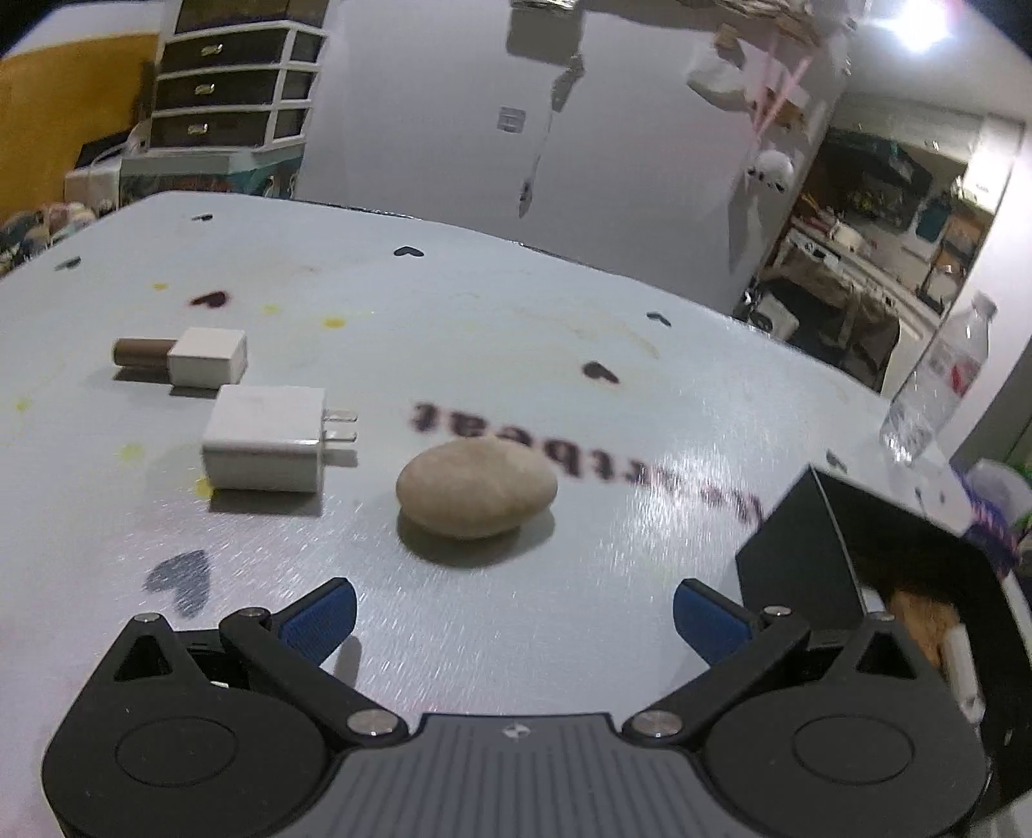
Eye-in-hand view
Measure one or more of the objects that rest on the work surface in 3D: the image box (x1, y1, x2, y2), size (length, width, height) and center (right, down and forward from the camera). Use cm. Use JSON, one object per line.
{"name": "white power adapter", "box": [202, 385, 357, 492], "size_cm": [6.2, 3.8, 2.8], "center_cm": [-9.9, 0.9, 18.6]}
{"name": "beige stone", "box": [396, 436, 558, 539], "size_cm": [6.5, 3.6, 2.9], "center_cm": [-1.6, 3.2, 19.4]}

